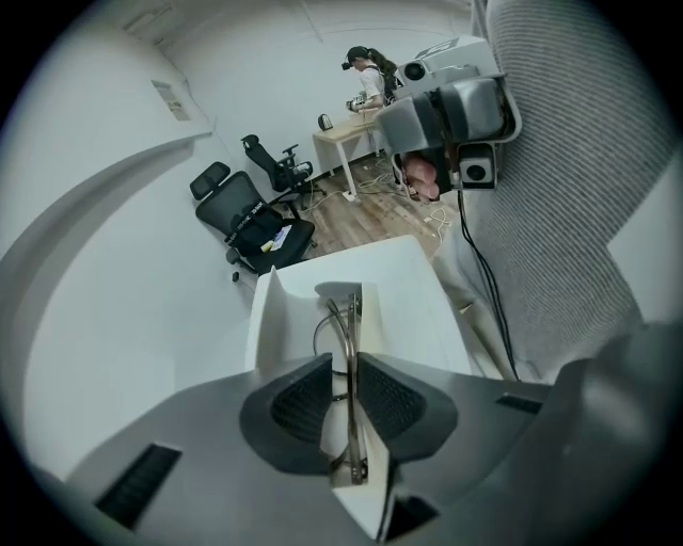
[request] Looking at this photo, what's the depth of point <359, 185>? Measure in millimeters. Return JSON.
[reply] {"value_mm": 2106}
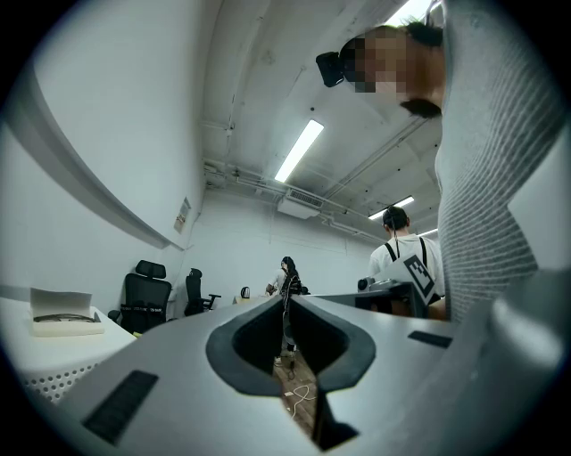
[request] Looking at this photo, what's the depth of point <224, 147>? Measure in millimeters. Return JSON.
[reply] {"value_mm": 2111}
